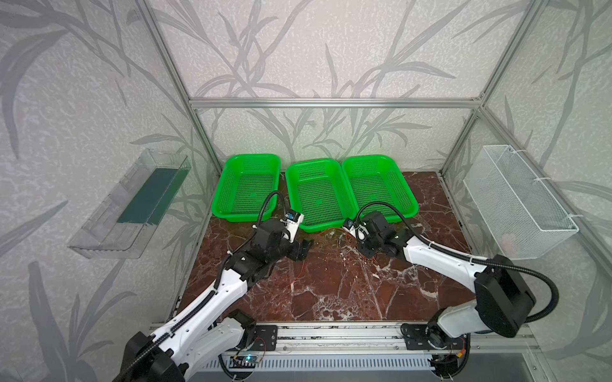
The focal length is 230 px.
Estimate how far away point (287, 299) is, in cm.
83.3
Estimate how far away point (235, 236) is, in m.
0.999
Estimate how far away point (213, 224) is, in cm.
103.3
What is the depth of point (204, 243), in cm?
97.9
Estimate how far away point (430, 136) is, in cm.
113.1
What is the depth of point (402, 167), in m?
1.279
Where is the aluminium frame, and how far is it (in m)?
(480, 102), 0.956 m
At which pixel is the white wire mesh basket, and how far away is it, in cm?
(520, 225), 78.1 cm
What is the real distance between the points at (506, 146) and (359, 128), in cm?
56.0
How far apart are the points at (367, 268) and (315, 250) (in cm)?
21.7
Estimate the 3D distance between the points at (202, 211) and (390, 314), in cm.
91.8
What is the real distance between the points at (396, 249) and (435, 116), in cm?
71.7
